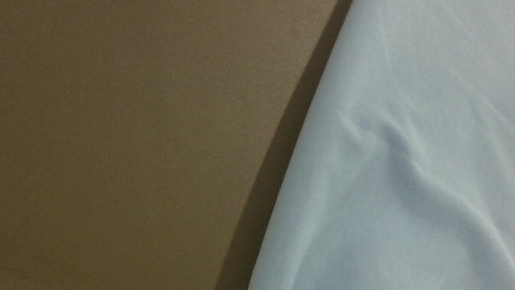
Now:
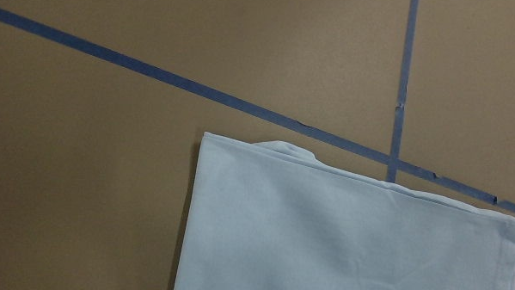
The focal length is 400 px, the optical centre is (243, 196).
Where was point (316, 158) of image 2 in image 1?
out of view
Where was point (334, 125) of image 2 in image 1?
out of view
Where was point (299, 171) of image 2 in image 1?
out of view
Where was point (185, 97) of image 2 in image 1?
out of view
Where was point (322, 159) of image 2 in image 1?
out of view
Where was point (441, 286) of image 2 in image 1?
out of view
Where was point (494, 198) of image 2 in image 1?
out of view
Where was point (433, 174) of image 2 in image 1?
out of view
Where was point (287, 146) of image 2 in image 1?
out of view
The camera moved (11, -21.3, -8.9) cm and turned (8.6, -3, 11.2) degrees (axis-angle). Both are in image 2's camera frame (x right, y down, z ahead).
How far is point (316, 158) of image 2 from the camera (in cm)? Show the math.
In image 1: out of view, so can't triangulate
Depth by eye ≈ 35.6 cm
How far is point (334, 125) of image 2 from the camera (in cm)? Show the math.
In image 1: out of view, so can't triangulate
Depth by eye ≈ 36.9 cm
